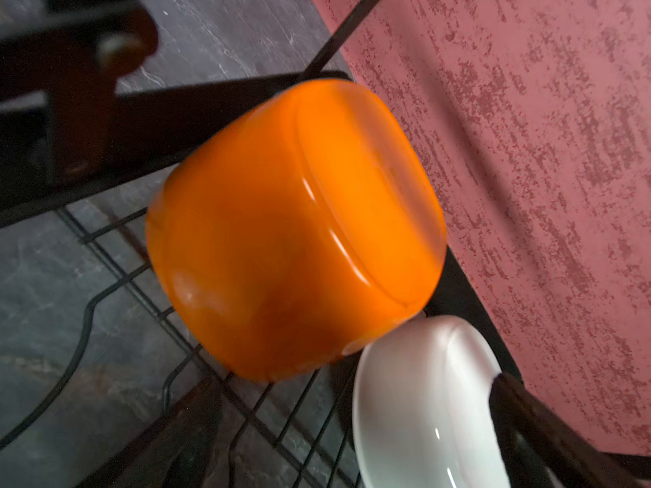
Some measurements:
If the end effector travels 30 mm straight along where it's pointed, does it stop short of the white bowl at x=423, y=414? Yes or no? No.
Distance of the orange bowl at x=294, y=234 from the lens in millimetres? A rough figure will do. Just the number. 77
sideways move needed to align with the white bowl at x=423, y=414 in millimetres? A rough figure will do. right 34
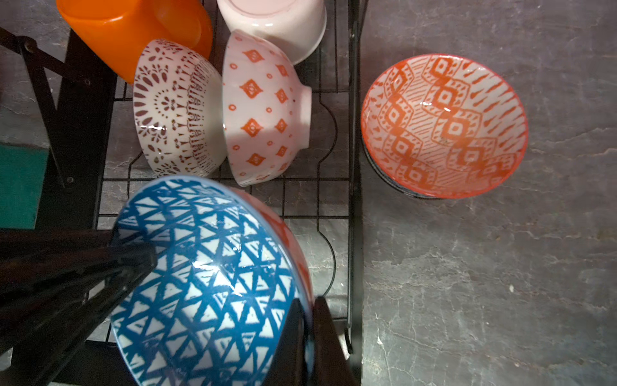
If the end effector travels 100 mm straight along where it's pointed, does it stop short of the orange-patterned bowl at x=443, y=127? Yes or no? Yes.
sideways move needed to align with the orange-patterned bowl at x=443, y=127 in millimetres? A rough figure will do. right 135
